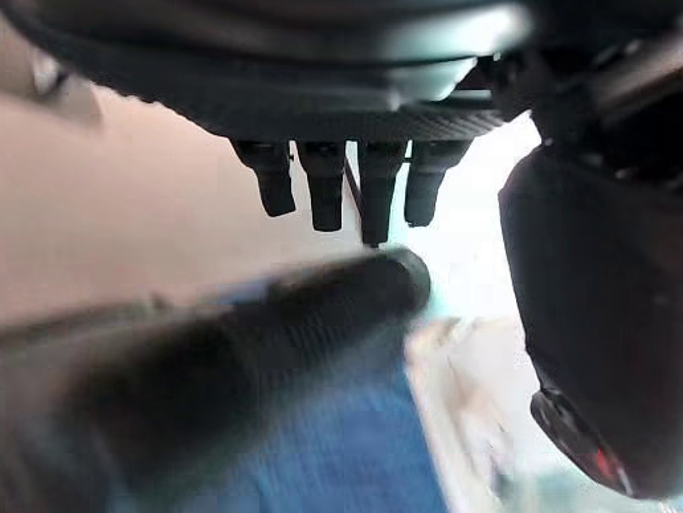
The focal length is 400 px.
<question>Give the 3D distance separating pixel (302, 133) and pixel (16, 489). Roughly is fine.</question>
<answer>about 11cm</answer>
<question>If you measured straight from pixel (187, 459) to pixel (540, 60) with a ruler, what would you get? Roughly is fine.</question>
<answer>about 9cm</answer>
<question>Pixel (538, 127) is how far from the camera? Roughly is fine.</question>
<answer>about 5cm</answer>
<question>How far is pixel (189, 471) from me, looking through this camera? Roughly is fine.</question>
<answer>about 8cm</answer>
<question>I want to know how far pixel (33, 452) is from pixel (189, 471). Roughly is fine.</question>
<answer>about 4cm</answer>
